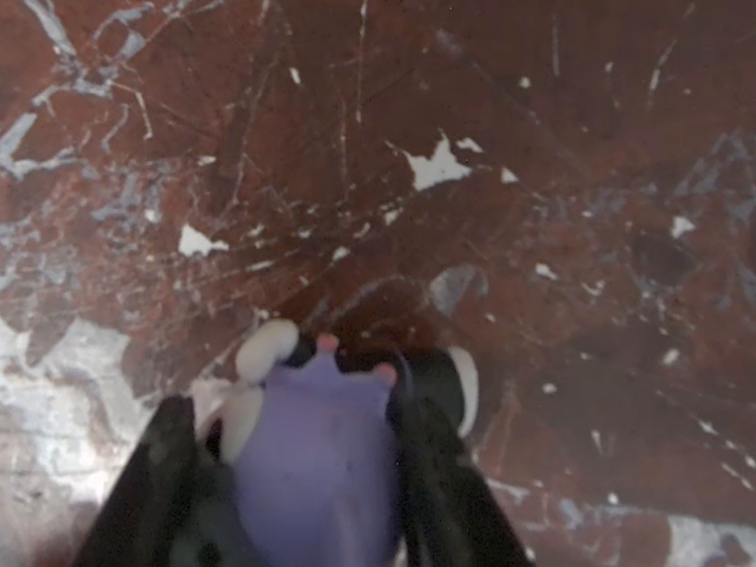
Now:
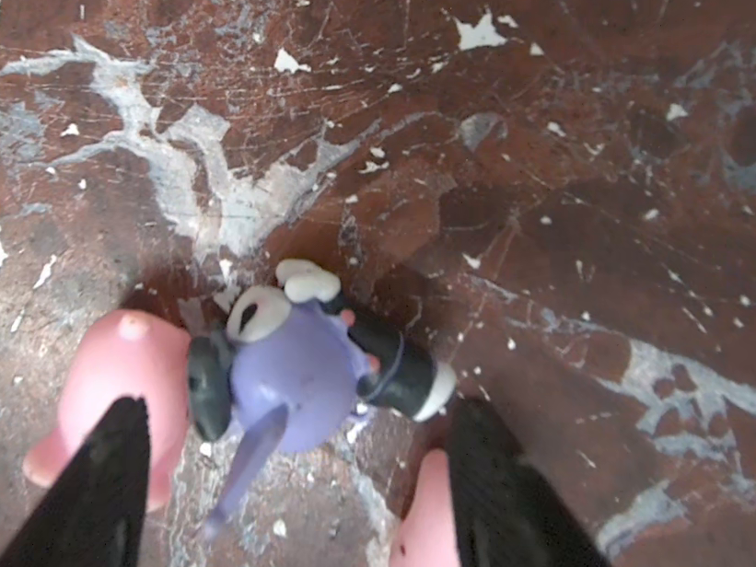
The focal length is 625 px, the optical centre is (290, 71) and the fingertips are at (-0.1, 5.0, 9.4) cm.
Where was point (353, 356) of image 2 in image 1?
out of view
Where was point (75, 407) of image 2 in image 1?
out of view
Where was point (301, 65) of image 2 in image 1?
[215, 243]
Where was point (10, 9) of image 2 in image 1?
out of view
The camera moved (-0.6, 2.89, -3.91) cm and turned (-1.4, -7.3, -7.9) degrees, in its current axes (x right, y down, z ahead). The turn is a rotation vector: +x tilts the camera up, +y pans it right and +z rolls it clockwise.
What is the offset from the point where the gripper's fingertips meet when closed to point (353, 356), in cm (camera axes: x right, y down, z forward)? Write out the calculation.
Same point in image 1: out of view, so can't triangulate
Depth by eye ≈ 13.7 cm
Right of the camera ≈ 1.4 cm
Down from the camera ≈ 5.9 cm
Offset = (right, down, depth) - fingertips = (1.4, 5.9, 13.7) - (-0.1, 5.0, 9.4) = (1.5, 0.9, 4.3) cm
Between the fingers? no
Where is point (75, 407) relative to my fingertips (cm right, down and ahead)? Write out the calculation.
Same point in image 1: out of view, so can't triangulate
Depth by eye ≈ 14.5 cm
Right of the camera ≈ -5.0 cm
Down from the camera ≈ 7.3 cm
Offset = (right, down, depth) - fingertips = (-5.0, 7.3, 14.5) - (-0.1, 5.0, 9.4) = (-4.9, 2.3, 5.1) cm
Between the fingers? no
